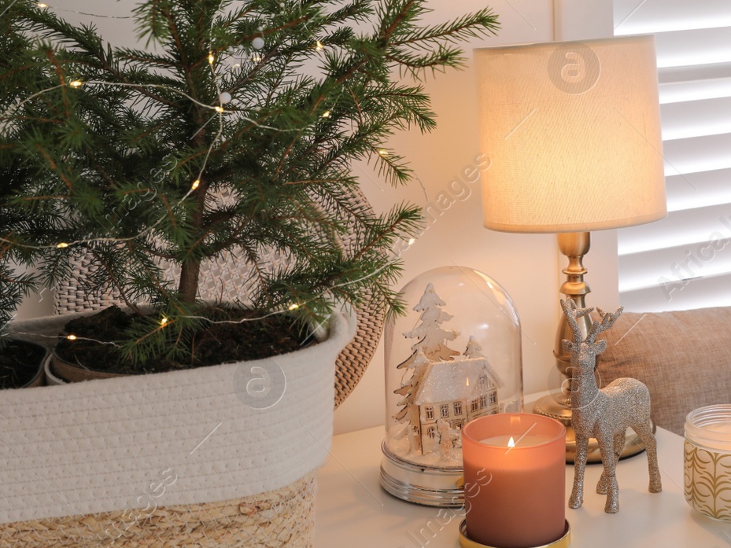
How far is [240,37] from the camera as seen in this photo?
28.2 inches

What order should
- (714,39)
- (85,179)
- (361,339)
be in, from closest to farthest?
1. (85,179)
2. (361,339)
3. (714,39)

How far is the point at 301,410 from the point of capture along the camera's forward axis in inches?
29.5

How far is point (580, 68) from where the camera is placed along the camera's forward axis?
109 cm

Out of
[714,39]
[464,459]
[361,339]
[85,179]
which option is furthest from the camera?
[714,39]

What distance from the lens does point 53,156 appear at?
2.11ft

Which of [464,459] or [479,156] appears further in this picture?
[479,156]

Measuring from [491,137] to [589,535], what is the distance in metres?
0.46

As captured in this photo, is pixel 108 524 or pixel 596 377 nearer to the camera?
pixel 108 524

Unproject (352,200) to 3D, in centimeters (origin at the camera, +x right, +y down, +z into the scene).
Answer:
(-1, -8, 104)

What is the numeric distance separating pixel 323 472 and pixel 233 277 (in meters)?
0.25

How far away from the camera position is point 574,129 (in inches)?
43.3

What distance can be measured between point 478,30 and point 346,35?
1.81 ft

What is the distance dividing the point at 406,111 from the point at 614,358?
630 millimetres

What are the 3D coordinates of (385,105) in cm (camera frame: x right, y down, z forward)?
(2, -13, 78)

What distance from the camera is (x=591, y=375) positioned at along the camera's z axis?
1003mm

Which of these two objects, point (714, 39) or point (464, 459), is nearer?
point (464, 459)

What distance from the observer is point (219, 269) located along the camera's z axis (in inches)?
43.8

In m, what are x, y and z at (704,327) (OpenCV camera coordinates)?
(0.46, 0.07, 1.33)

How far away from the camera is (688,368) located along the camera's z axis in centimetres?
128

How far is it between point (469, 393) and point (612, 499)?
0.18 m

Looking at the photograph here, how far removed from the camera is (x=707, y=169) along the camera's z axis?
1506mm

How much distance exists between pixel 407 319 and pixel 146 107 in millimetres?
462
